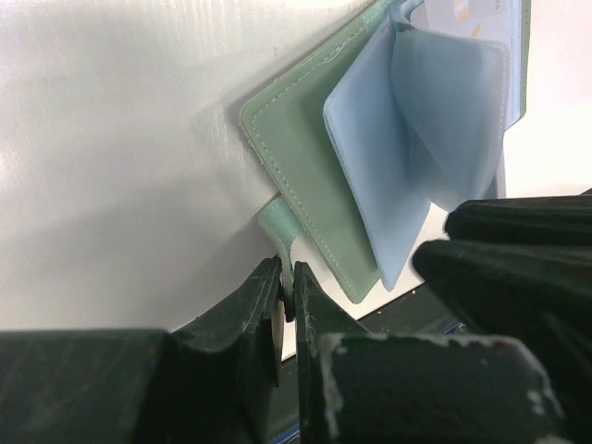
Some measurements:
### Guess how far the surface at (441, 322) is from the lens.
~27.5 cm

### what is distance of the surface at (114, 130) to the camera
~10.4 cm

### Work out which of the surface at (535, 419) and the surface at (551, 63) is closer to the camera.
the surface at (535, 419)

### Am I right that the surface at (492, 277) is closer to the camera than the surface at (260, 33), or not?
yes

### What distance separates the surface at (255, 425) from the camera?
~7.5 cm

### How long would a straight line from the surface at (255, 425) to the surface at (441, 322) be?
~23.5 cm

